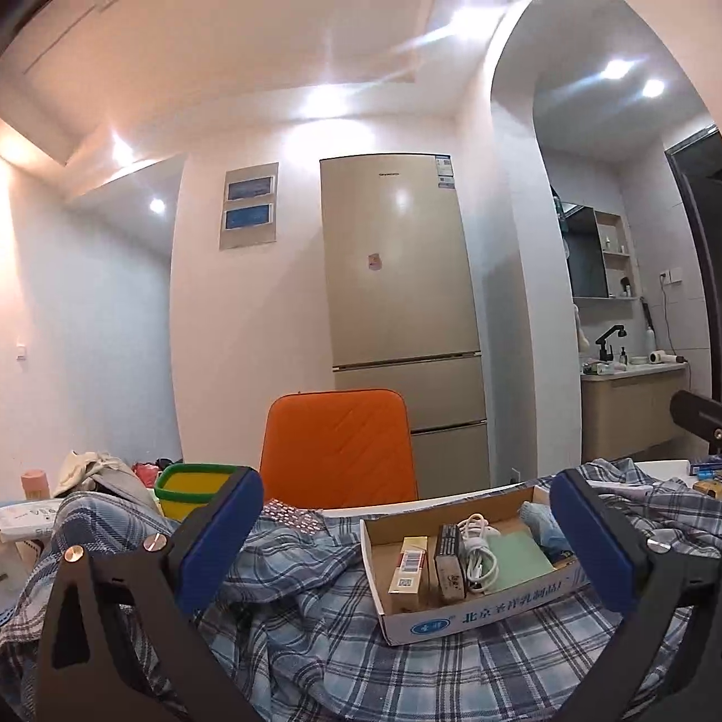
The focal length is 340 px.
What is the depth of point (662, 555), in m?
0.054
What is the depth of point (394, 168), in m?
1.129
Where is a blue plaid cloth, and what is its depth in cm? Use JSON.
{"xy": [289, 625], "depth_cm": 22.4}
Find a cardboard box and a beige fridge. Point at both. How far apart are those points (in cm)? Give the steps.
Cardboard box: at (382, 535), depth ≈ 37.9 cm
Beige fridge: at (397, 271), depth ≈ 113.5 cm
Gap across the image ≈ 53.8 cm
Depth gap = 113.5 − 37.9 = 75.6 cm
Total distance = √(gap across the image² + depth gap²) = √(53.8² + 75.6²) = 92.8 cm
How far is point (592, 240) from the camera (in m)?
1.727
